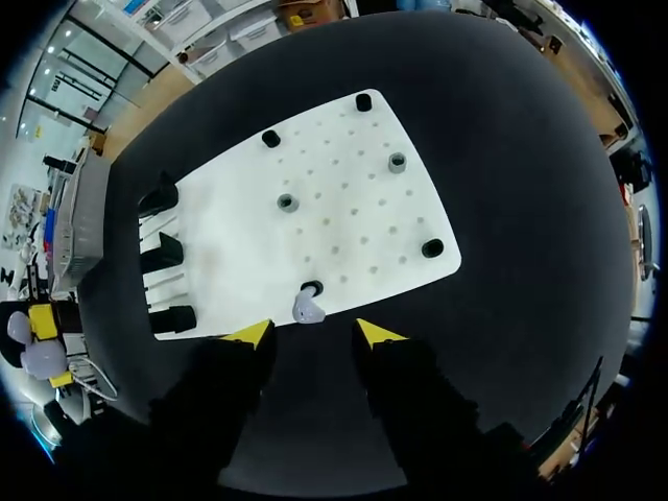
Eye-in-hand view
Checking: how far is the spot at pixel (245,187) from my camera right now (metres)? 0.168 meters
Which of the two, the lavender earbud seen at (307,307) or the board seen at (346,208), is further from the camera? The board
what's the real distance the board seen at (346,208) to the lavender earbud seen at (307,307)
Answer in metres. 0.070 meters
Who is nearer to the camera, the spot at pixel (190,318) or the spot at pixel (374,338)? The spot at pixel (374,338)
